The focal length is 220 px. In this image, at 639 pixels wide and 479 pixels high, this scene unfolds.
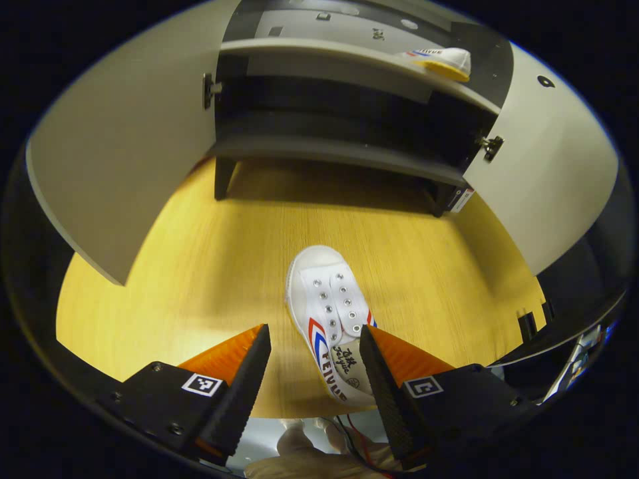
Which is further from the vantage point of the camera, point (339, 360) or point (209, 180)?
point (209, 180)

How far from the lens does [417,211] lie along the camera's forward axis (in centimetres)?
41.9

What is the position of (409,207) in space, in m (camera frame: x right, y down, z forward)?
(0.194, -0.079, 0.424)

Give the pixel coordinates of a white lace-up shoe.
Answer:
(327, 313)

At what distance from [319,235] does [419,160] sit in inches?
9.53

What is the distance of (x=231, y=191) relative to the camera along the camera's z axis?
0.378 meters

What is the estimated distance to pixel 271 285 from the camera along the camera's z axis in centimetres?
27.1

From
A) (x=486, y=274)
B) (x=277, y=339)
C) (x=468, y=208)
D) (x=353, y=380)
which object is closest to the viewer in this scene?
(x=353, y=380)

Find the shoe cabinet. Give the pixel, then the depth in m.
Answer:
(343,149), 0.308 m

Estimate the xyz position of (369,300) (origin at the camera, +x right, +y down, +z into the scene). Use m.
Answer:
(0.067, 0.094, 0.272)

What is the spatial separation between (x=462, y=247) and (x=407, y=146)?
0.864ft

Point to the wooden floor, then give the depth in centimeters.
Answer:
(205, 266), 27.4 centimeters

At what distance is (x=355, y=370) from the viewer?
170mm

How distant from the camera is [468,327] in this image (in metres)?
0.254

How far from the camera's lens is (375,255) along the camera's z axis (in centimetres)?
32.5

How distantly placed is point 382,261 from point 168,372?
312 millimetres

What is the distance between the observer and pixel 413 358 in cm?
9.1

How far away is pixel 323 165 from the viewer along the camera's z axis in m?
0.477

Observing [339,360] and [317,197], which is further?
[317,197]

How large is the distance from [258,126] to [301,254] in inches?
11.40
